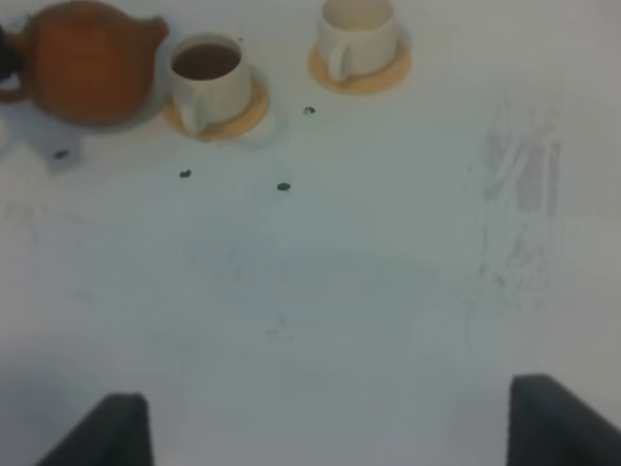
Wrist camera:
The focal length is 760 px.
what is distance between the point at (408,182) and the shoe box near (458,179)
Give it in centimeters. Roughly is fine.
This photo doesn't show any shoe box.
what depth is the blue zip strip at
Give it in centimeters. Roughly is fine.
The camera can't see the blue zip strip from here.
Depth of the teapot from the viewer? Give it in centimeters. Roughly is fine.
47 centimetres
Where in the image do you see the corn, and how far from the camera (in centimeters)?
No corn in view, so I can't say.
